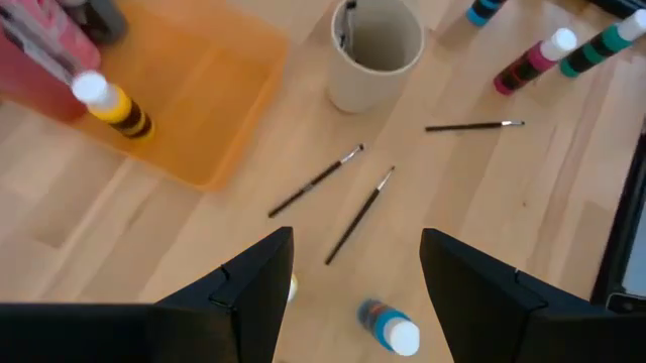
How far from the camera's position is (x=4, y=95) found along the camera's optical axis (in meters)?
0.294

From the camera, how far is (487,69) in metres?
0.446

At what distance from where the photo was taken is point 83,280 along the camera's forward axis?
330 mm

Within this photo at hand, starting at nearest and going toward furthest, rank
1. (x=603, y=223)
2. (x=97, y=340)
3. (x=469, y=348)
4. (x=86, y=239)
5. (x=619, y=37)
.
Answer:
(x=97, y=340) → (x=469, y=348) → (x=86, y=239) → (x=619, y=37) → (x=603, y=223)

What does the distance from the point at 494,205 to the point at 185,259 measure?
0.370 metres

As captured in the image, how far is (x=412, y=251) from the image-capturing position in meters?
0.382

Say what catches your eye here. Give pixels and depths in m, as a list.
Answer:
- yellow bottle [113, 101]: 0.284 m

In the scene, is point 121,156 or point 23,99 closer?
point 23,99

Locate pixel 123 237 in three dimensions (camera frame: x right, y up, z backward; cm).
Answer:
(-21.4, -5.6, -34.3)

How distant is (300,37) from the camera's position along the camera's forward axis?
417 mm

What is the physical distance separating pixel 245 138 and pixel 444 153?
0.246 meters

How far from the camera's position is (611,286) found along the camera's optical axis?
1.313 ft

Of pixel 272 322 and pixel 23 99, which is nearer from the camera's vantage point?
pixel 272 322

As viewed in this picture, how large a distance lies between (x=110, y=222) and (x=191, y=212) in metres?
0.083

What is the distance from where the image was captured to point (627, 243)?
0.419 m

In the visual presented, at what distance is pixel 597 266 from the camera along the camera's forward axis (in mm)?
411

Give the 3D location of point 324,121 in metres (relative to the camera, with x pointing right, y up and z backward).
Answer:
(-0.002, 0.077, -0.398)

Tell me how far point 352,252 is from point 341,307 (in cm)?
6.0
